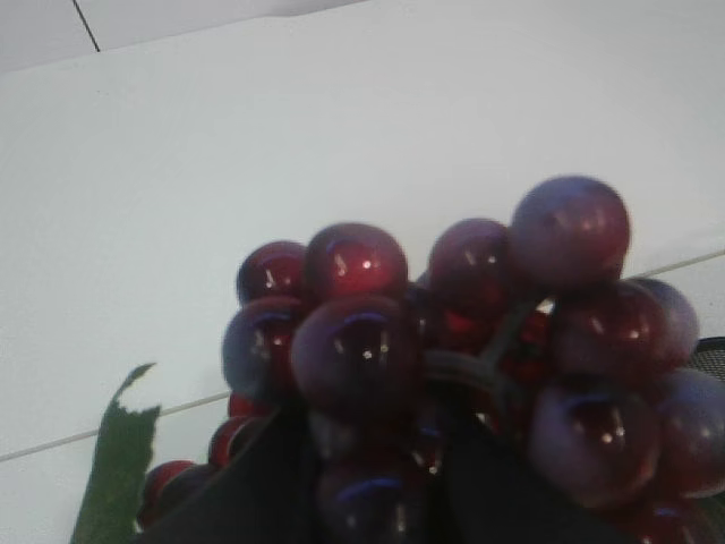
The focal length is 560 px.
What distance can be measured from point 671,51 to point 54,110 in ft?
2.330

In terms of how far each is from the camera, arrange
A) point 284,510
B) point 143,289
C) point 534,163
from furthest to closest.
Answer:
1. point 534,163
2. point 143,289
3. point 284,510

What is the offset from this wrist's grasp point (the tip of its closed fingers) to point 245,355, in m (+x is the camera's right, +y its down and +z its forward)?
(-0.023, -0.014, -0.020)

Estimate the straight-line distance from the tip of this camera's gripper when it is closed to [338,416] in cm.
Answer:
3.8

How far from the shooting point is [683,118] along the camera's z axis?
1.733 feet

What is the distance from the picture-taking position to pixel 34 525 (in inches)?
13.20

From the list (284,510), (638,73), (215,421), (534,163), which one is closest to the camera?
(284,510)

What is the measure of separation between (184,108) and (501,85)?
1.176 ft

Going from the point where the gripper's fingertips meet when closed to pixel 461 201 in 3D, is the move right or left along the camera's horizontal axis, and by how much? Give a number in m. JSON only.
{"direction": "right", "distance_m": 0.084}

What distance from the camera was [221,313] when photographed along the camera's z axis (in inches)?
16.99

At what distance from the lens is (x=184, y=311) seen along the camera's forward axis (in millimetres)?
437

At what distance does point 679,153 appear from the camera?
495 mm

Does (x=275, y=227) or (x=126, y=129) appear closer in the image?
(x=275, y=227)

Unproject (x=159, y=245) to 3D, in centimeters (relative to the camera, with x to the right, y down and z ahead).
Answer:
(-17.9, -0.7, 49.3)

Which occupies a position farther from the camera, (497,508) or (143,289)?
(143,289)

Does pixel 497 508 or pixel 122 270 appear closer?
pixel 497 508

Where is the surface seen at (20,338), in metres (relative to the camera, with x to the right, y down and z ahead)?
(-0.266, 0.066, 0.438)

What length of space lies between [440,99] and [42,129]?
45.7 centimetres

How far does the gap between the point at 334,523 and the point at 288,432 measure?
0.018 m

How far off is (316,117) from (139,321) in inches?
11.38

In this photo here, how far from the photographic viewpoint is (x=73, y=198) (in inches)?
21.81

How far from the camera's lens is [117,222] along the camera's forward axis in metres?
0.522

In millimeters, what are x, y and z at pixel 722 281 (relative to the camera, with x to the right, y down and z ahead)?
(254, 20, 397)

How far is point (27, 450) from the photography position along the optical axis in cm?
37.0

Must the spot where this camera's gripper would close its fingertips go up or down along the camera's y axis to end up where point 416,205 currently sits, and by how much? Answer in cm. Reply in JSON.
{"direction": "up", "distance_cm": 7.4}

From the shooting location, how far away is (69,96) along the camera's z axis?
0.699m

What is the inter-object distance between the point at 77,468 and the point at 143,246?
0.651 feet
